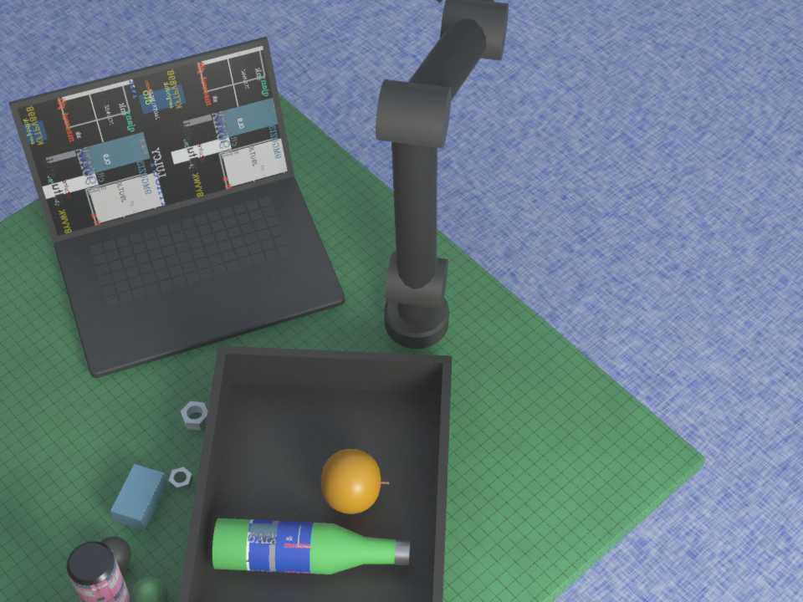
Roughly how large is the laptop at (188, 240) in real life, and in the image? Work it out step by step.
Physical span: about 38.3 cm
Endpoints: (137, 69), (219, 341)
Span in the image = sqrt((219 - 137)^2 + (341 - 69)^2) = 284 px
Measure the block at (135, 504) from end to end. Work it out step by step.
Physical span: about 7.5 cm
Endpoints: (125, 525), (152, 469)
Span in the image = sqrt((152 - 125)^2 + (525 - 469)^2) = 62 px
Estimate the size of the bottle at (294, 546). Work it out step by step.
Physical span: about 23.1 cm
Endpoints: (212, 543), (409, 552)
Span in the image = sqrt((409 - 212)^2 + (552 - 543)^2) = 197 px
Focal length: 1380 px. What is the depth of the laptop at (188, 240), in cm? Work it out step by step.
Depth = focal length * physical span / span in the image = 1380 * 38.3 / 284 = 186.1 cm
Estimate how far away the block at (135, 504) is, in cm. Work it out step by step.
Depth = focal length * physical span / span in the image = 1380 * 7.5 / 62 = 166.9 cm
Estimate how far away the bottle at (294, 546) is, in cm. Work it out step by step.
Depth = focal length * physical span / span in the image = 1380 * 23.1 / 197 = 161.8 cm
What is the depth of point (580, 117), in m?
2.98
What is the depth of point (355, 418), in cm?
179.3
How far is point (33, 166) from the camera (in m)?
1.88
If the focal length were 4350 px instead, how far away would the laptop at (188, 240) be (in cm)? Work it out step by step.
Depth = focal length * physical span / span in the image = 4350 * 38.3 / 284 = 586.6 cm
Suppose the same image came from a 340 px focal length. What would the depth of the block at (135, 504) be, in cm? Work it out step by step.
Depth = focal length * physical span / span in the image = 340 * 7.5 / 62 = 41.1 cm
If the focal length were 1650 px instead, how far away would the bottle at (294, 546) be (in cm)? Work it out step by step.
Depth = focal length * physical span / span in the image = 1650 * 23.1 / 197 = 193.5 cm
